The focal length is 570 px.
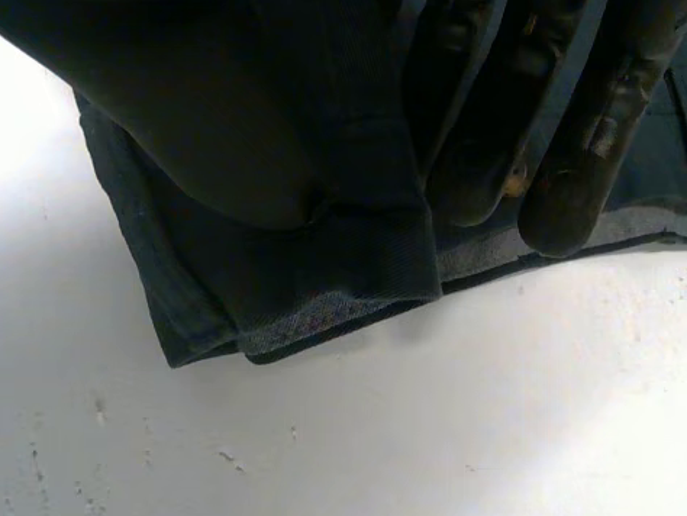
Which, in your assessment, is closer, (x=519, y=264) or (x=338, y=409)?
(x=338, y=409)

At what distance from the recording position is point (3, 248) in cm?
13.5

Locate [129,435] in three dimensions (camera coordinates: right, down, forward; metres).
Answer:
(-0.049, 0.040, 0.134)

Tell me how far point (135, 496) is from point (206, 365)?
32mm

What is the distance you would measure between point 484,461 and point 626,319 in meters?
0.08

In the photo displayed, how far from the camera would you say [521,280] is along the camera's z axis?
0.18 m

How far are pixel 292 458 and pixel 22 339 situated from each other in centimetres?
6.8

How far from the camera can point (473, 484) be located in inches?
6.22

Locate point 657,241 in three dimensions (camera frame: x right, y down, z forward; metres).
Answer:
(0.121, -0.006, 0.213)

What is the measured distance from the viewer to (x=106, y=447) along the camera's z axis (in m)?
0.13

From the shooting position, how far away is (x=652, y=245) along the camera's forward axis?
213 millimetres

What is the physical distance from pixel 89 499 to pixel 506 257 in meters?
0.13

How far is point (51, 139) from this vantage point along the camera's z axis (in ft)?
0.47

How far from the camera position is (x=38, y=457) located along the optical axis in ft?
0.42

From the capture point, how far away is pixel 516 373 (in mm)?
173

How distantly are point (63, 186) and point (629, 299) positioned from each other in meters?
0.18

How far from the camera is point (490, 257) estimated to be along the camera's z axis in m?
0.17

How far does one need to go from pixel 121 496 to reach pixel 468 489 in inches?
3.48

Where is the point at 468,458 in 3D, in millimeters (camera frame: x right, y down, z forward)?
(35, 56, 160)

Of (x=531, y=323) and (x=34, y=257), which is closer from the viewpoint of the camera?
(x=34, y=257)
